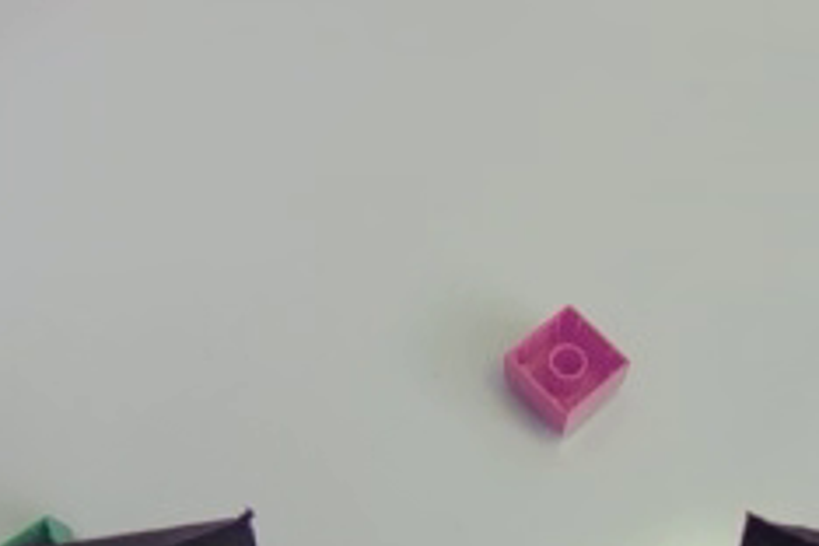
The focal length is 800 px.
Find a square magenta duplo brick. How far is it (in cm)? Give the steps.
Position in the image: (565, 362)
Edges: (527, 405), (599, 333)
Size in pixels = sqrt((599 - 527)**2 + (405 - 333)**2) = 102 px
Real size ~ 3.6 cm
Depth = focal length * real size / size in pixels = 800 * 3.6 / 102 = 28.2 cm
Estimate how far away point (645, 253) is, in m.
0.325
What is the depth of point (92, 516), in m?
0.267
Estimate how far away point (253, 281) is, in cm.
31.5
